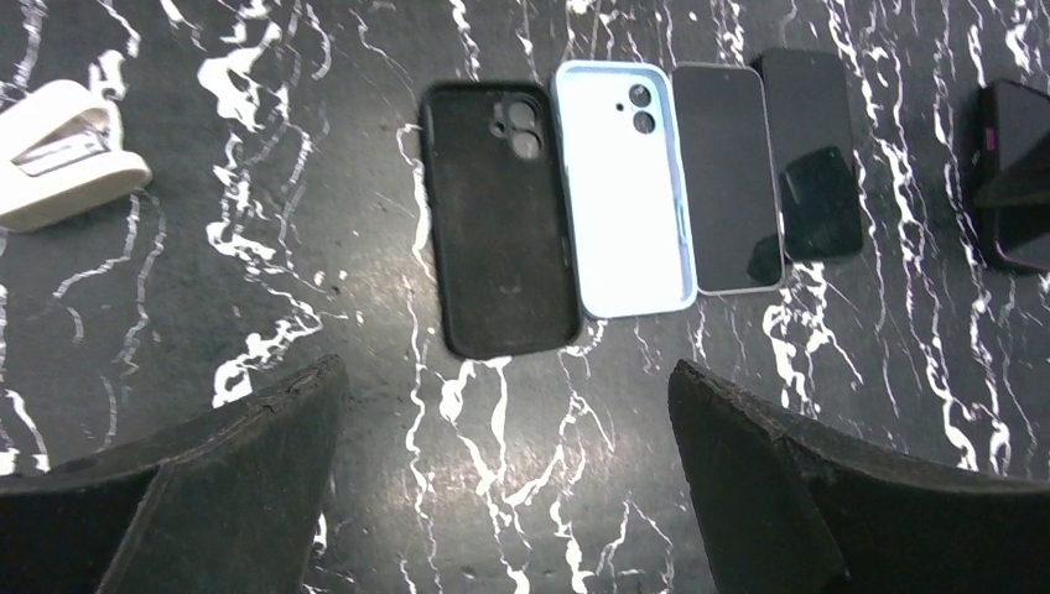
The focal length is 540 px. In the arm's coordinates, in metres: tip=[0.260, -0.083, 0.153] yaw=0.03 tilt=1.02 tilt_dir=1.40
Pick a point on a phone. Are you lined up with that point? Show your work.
Phone: at (1017, 173)
Where the gripper would land if lowered vertically: (429, 364)
Gap right in the picture ≈ 0.417 m
Gap up in the picture ≈ 0.136 m
Picture right, in the arm's axes = (cos(yaw), sin(yaw)) = (cos(0.03), sin(0.03)) = (1.000, 0.030)
Picture up, in the arm's axes = (-sin(yaw), cos(yaw)) = (-0.030, 1.000)
Move = gap right · picture right + gap up · picture up = 0.417 · (1.000, 0.030) + 0.136 · (-0.030, 1.000) = (0.413, 0.149) m
Goal = tip + move = (0.260, -0.083) + (0.413, 0.149) = (0.673, 0.066) m
Distance to move = √(0.413² + 0.149²) = 0.439 m
Lined up (within 0.02 m)? 0.439 ≥ 0.02, so no
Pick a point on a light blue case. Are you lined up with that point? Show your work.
Light blue case: at (625, 186)
Where the gripper would land if lowered vertically: (429, 364)
Gap right in the picture ≈ 0.114 m
Gap up in the picture ≈ 0.106 m
Picture right, in the arm's axes = (cos(yaw), sin(yaw)) = (cos(0.03), sin(0.03)) = (1.000, 0.030)
Picture up, in the arm's axes = (-sin(yaw), cos(yaw)) = (-0.030, 1.000)
Move = gap right · picture right + gap up · picture up = 0.114 · (1.000, 0.030) + 0.106 · (-0.030, 1.000) = (0.111, 0.109) m
Goal = tip + move = (0.260, -0.083) + (0.111, 0.109) = (0.371, 0.026) m
Distance to move = √(0.111² + 0.109²) = 0.156 m
Lined up (within 0.02 m)? 0.156 ≥ 0.02, so no
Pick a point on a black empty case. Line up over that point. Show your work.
Black empty case: at (502, 223)
Where the gripper would land if lowered vertically: (429, 364)
Gap right in the picture ≈ 0.038 m
Gap up in the picture ≈ 0.077 m
Picture right, in the arm's axes = (cos(yaw), sin(yaw)) = (cos(0.03), sin(0.03)) = (1.000, 0.030)
Picture up, in the arm's axes = (-sin(yaw), cos(yaw)) = (-0.030, 1.000)
Move = gap right · picture right + gap up · picture up = 0.038 · (1.000, 0.030) + 0.077 · (-0.030, 1.000) = (0.036, 0.078) m
Goal = tip + move = (0.260, -0.083) + (0.036, 0.078) = (0.296, -0.005) m
Distance to move = √(0.036² + 0.078²) = 0.086 m
Lined up to begin with (within 0.02 m)? 0.086 ≥ 0.02, so no
